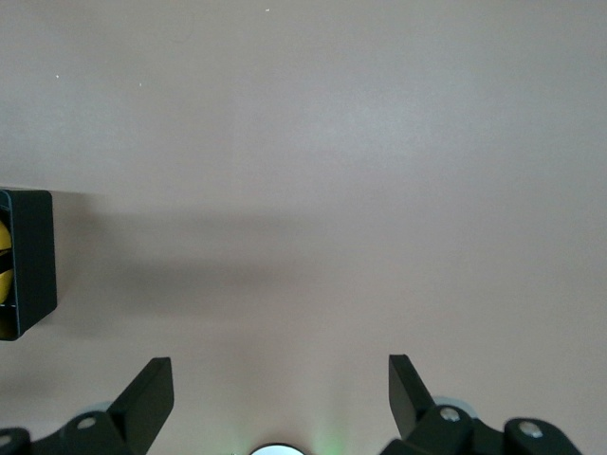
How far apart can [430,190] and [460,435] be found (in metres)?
0.568

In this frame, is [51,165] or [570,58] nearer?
[570,58]

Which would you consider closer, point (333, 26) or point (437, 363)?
point (333, 26)

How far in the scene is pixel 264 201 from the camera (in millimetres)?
634

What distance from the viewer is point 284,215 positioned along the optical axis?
638 millimetres

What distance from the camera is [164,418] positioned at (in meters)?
0.143

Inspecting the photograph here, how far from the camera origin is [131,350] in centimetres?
69.0

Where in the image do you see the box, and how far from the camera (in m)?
(27, 261), 0.579 m

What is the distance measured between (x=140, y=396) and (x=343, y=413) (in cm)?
66.7

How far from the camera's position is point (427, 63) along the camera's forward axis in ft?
1.932

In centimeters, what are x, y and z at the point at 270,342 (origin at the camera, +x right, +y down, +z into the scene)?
(-6.5, 21.1, 68.0)

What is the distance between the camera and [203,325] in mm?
677

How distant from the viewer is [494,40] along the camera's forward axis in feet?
1.902

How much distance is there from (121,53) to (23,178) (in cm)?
28.2

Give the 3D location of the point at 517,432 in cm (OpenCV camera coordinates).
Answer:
(5.5, 5.3, 9.4)

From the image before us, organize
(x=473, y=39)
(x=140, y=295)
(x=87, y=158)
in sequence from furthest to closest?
(x=140, y=295)
(x=87, y=158)
(x=473, y=39)

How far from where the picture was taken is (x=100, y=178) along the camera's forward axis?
635mm
